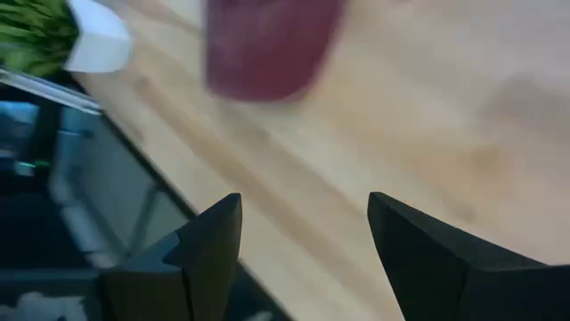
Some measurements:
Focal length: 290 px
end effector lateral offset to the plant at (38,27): Left by 10.4 in
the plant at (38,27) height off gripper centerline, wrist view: Up by 3.2 in
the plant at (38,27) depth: 11.6 in
